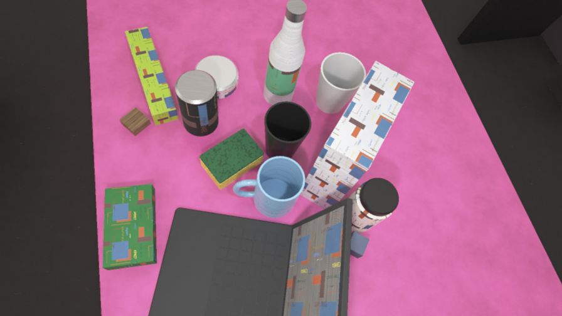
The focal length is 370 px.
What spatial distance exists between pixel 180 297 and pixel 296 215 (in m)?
0.230

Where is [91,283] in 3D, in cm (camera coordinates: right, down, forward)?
(-67.6, 45.0, 131.0)

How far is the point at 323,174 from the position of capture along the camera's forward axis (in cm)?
55.2

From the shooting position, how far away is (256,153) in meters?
0.646

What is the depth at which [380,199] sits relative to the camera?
1.813 ft

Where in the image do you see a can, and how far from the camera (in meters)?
(197, 102), 0.580 meters

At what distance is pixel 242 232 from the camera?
0.614m

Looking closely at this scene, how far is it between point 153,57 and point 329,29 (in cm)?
39.2

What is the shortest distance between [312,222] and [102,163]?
0.381m

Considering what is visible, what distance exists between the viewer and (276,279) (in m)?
0.590

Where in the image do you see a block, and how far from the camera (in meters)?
[135,121], 0.664 meters

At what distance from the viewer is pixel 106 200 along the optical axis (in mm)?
591

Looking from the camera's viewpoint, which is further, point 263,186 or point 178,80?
point 263,186

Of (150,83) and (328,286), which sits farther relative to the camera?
(150,83)

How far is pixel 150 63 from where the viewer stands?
69.5 cm

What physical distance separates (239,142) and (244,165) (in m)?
0.045

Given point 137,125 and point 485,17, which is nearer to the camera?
point 137,125

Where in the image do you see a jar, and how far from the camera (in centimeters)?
[372, 204], 54.8 centimeters

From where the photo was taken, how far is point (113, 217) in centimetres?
58.1

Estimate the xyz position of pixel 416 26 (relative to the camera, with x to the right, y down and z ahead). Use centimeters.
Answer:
(32.3, -31.5, 87.5)
